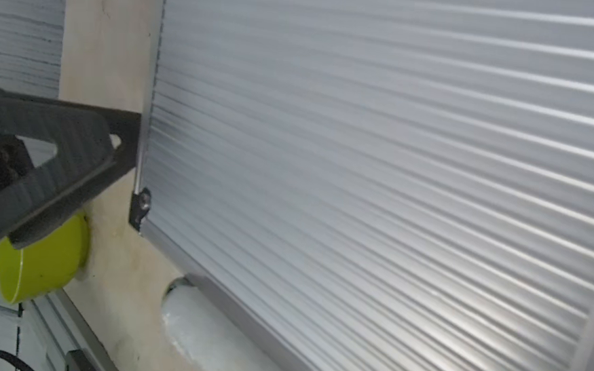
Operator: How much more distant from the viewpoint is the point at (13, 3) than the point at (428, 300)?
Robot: 0.484m
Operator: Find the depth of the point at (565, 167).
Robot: 0.069m
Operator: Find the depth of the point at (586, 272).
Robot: 0.064m
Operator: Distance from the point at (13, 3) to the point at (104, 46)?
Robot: 0.177m
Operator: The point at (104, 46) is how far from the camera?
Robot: 0.456m
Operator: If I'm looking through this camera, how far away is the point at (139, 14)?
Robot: 0.396m
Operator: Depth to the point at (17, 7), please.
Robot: 0.575m
